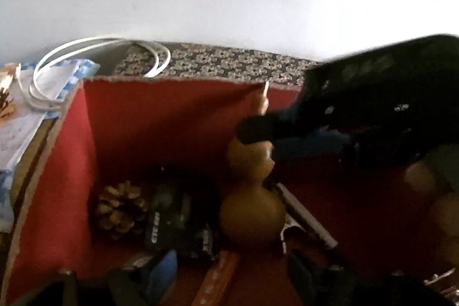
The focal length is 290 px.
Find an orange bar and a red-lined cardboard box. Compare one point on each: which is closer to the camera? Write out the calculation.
Orange bar: at (216, 286), depth ≈ 21.6 cm
Red-lined cardboard box: at (48, 198), depth ≈ 13.3 cm
Depths: 13.3 < 21.6
Closer to the camera: red-lined cardboard box
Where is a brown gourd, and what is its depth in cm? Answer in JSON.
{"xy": [252, 198], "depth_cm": 22.6}
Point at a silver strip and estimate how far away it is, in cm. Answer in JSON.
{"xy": [306, 217], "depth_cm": 28.1}
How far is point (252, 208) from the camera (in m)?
0.223
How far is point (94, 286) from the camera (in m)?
0.088
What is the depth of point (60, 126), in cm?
15.0
